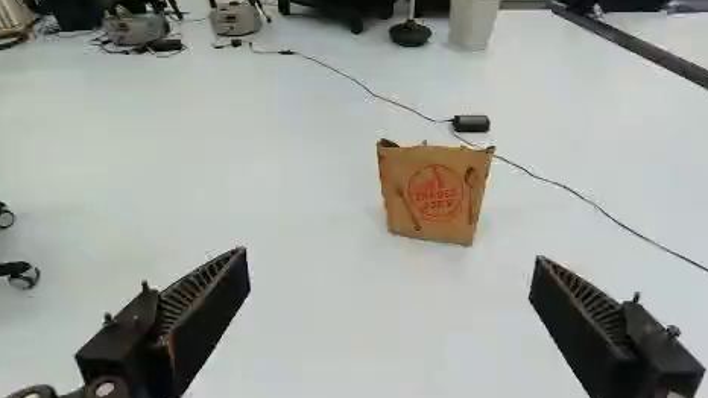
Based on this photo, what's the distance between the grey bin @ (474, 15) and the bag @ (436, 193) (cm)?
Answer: Somewhere around 173.2 cm.
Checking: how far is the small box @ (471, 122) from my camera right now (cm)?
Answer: Depth: 179.4 cm.
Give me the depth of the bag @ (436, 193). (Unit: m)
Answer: It's 1.203 m away.
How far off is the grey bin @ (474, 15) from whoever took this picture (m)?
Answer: I'd estimate 2.433 m.
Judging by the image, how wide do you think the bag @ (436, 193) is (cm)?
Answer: 33.2 cm, roughly.
